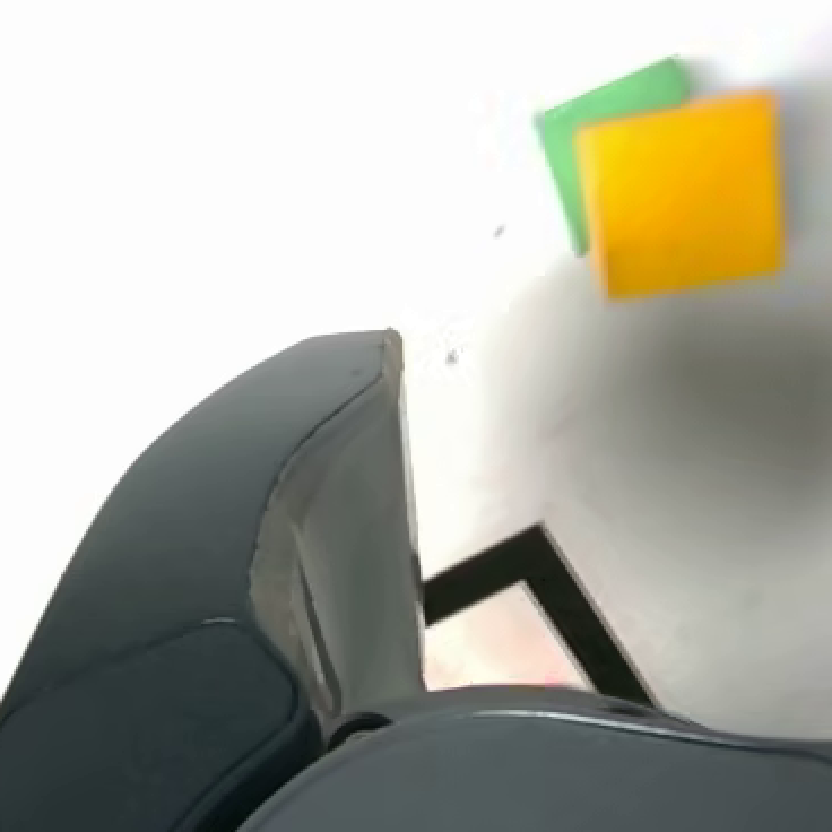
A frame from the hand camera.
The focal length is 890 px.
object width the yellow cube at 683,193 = 5 centimetres
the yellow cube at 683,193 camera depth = 21 centimetres
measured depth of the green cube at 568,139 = 23 centimetres
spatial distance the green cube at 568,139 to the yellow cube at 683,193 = 4 centimetres
